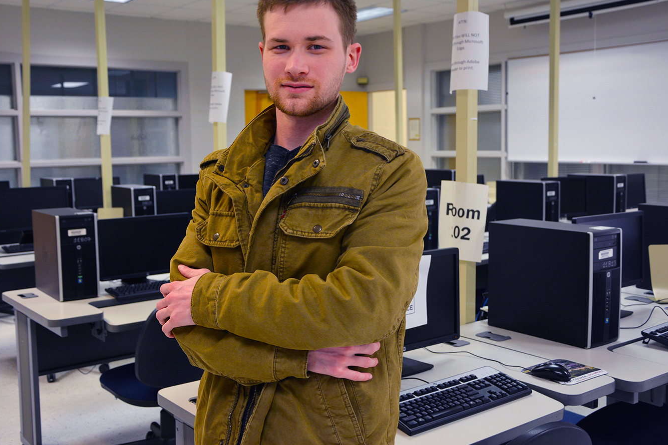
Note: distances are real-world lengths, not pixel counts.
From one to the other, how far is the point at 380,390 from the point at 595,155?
23.5 feet

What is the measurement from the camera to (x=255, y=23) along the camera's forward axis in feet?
29.0

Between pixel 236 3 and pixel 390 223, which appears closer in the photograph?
pixel 390 223

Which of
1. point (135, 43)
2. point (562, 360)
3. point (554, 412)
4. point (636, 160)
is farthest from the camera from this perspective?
point (135, 43)

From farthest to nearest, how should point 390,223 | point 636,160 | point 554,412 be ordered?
1. point 636,160
2. point 554,412
3. point 390,223

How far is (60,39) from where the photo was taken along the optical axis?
7.83 m

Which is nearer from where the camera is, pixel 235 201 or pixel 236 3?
pixel 235 201

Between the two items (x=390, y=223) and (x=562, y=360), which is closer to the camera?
(x=390, y=223)

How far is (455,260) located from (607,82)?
605 centimetres

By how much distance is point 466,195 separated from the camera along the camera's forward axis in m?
2.41

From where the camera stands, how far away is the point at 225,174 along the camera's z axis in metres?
1.23

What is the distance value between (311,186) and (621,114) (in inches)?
277

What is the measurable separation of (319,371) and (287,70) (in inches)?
22.0

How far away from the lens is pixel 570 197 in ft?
18.4

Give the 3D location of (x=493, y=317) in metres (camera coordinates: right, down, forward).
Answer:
(0.67, 0.40, 2.58)

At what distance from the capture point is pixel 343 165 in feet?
3.79

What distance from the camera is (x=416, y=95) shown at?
944 cm

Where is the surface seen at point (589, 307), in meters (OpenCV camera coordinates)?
(0.94, 0.31, 2.24)

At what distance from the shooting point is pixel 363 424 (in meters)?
1.09

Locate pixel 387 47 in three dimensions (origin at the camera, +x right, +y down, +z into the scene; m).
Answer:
(0.89, -2.90, 9.96)

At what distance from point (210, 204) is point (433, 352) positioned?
1.34 m

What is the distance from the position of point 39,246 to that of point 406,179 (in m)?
2.70

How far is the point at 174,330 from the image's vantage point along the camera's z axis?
1.20 m
